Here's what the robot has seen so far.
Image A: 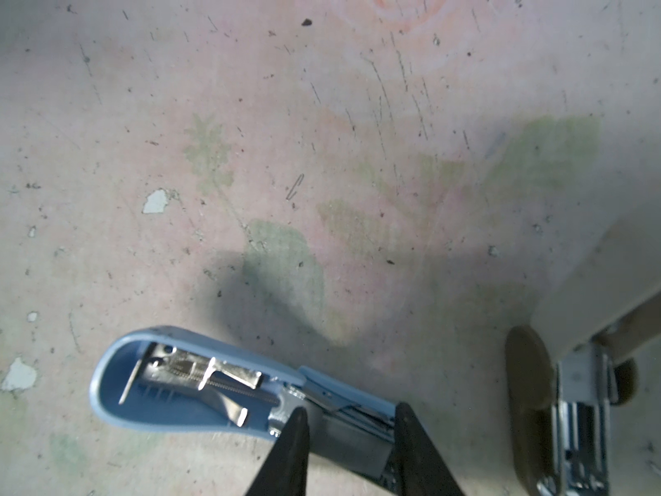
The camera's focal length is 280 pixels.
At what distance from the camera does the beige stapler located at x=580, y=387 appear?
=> 8.5cm
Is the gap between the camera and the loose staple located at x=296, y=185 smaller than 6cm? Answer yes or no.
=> No
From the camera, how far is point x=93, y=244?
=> 13.2cm
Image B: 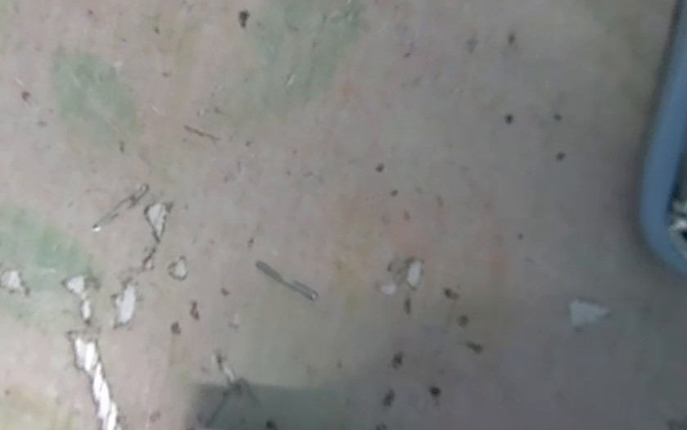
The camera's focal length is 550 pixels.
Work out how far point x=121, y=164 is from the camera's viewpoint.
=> 9.7cm
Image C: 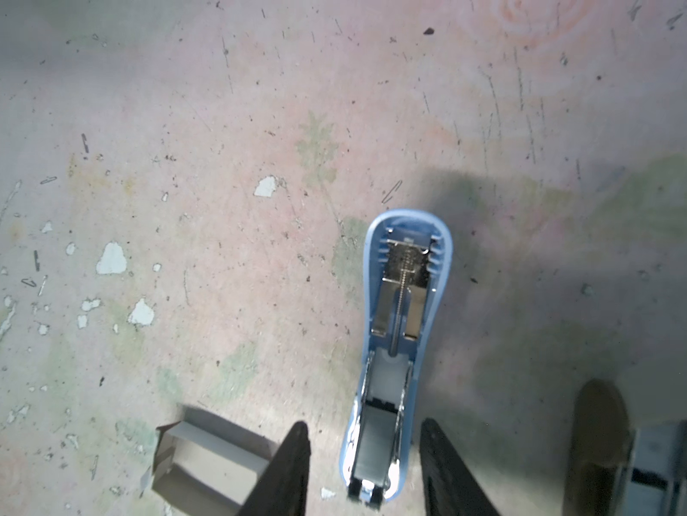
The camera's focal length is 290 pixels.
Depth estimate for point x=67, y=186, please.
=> 18.5cm
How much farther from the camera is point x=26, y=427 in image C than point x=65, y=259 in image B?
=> 8.2cm
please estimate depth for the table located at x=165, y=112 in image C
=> 16.9cm
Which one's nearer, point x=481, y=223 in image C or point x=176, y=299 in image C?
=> Point x=481, y=223 in image C
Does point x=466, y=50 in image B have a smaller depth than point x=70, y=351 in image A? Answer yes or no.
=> Yes
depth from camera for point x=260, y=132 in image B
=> 9.9cm
